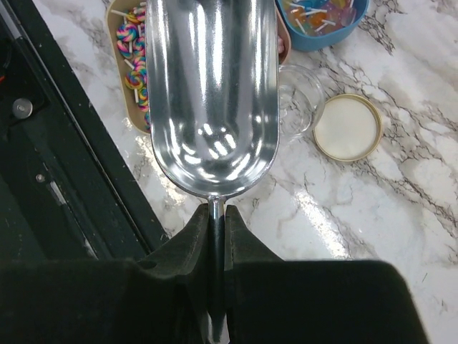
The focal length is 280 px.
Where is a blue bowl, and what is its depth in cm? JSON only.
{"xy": [303, 42], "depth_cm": 34.2}
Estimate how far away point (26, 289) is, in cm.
3.2
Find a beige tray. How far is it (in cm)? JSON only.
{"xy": [115, 21], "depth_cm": 36.0}
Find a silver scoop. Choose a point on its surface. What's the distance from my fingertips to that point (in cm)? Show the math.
Where the fingertips would meet: pixel (219, 210), depth ≈ 14.9 cm
Silver scoop: pixel (212, 56), depth ≈ 11.9 cm
Ahead = object depth - fingertip depth = 11.9 - 14.9 = -3.0 cm
Right of the fingertips ≈ -0.2 cm
Down from the fingertips ≈ -6.9 cm
Straight-line distance = √(ahead² + right² + down²) = √((-3.0)² + (-0.2)² + (-6.9)²) = 7.5 cm
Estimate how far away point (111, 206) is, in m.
0.39
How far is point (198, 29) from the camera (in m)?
0.12
